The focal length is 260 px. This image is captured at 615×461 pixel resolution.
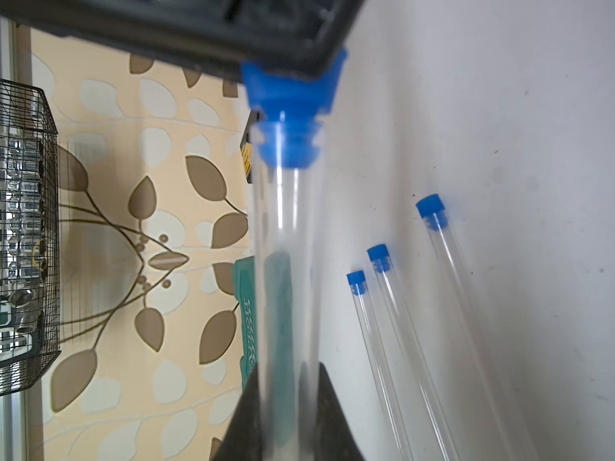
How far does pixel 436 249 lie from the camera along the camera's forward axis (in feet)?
0.617

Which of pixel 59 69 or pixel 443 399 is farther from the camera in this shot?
pixel 59 69

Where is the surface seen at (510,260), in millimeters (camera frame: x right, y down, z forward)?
(111, 15, 151)

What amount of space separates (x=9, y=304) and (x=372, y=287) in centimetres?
43.7

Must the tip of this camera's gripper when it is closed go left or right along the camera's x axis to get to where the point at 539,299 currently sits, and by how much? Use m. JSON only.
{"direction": "right", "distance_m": 0.125}

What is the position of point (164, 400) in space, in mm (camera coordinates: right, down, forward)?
(-283, 312, 487)

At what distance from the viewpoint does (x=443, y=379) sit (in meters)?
0.189

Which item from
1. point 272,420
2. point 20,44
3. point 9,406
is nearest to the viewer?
point 272,420

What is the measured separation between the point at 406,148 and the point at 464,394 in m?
0.164

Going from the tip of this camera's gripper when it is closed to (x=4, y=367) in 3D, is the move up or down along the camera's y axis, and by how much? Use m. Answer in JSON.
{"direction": "down", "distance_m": 0.113}

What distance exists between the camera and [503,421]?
159 mm

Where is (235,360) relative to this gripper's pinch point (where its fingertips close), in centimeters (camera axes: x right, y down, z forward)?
(-15.4, 21.8, 46.2)

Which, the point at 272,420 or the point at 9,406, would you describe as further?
the point at 9,406

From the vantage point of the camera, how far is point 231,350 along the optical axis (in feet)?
1.821

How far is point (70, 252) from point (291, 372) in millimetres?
559

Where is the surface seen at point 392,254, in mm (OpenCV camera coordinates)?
(70, 19, 222)

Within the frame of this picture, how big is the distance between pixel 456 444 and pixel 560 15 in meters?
0.238

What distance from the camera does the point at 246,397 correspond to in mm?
69

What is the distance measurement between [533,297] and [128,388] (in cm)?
60.7

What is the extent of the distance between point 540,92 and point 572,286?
0.293ft

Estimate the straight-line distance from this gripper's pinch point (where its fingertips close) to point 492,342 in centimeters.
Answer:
13.3

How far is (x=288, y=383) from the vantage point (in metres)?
0.072

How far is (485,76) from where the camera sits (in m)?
0.156

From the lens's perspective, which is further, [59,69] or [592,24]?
[59,69]

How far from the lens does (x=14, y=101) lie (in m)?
0.301

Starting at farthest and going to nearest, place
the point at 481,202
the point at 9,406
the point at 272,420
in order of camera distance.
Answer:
the point at 9,406, the point at 481,202, the point at 272,420

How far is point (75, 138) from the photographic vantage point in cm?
45.2
